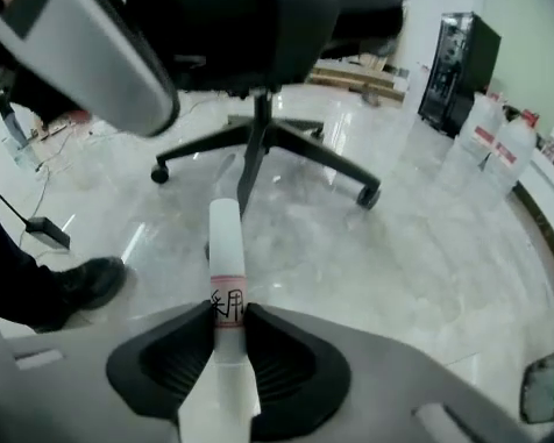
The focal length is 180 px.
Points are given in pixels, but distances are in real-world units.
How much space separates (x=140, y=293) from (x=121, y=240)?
18.3cm

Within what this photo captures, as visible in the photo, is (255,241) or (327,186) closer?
(255,241)

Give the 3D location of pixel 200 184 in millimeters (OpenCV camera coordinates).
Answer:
(-245, -123, 524)

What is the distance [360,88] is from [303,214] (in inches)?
89.30

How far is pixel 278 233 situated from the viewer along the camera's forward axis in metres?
0.44

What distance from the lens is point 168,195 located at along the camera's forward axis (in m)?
0.48

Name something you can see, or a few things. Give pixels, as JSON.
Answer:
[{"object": "handle", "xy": [225, 233]}]

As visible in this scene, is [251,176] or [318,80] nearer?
[251,176]

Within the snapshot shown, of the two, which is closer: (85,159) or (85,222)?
(85,222)

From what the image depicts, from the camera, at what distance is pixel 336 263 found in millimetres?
408

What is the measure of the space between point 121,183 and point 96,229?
22.9 cm

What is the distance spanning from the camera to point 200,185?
1.704ft

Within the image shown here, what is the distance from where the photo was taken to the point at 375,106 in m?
1.40

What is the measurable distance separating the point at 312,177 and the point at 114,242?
2.139 feet

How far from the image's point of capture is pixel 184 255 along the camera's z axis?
36.8 cm

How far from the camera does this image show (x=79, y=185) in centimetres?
47.8

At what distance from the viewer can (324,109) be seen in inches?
44.31

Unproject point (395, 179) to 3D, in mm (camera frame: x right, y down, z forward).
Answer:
(473, -159, 652)
